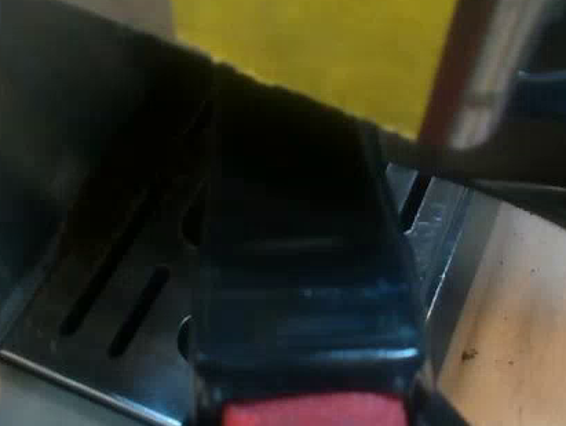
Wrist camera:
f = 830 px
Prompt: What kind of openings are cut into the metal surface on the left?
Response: It has long, narrow slots with rounded ends.

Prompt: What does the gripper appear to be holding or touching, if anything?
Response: Apparently a glossy black handle-like object

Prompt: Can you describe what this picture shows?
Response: A blurry close-up shows a glossy black handle-like object above a metal tray, with a yellow patch at the top, a bit of red at the bottom and a light brown surface on the right.

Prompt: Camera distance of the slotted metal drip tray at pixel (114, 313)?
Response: Approx. 0.248 meters

